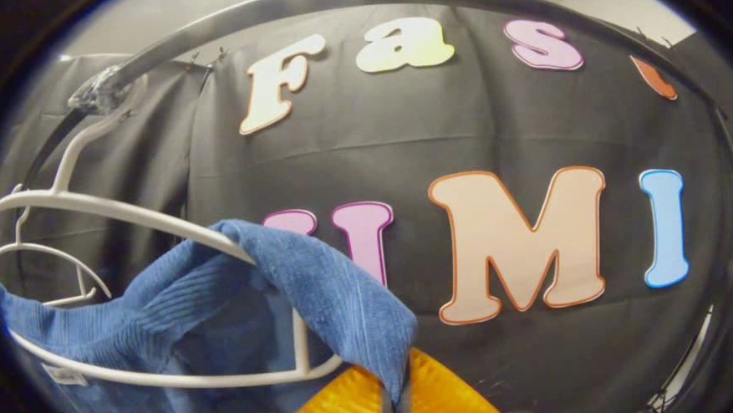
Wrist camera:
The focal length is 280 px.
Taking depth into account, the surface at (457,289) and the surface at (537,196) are 24.5 cm apart.
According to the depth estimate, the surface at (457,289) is 43.2 cm from the camera.
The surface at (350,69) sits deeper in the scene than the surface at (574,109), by 18.9 cm.
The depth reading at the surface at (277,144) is 60.4 cm.
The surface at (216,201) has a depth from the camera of 65.4 cm.
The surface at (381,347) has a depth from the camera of 10.4 cm.
